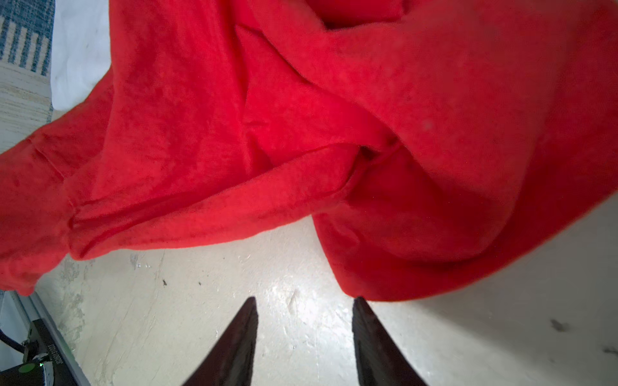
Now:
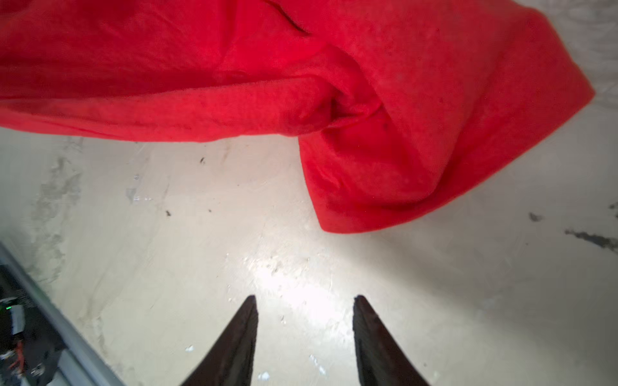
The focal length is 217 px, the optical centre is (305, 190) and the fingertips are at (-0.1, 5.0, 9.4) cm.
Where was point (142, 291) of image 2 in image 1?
[145, 360]
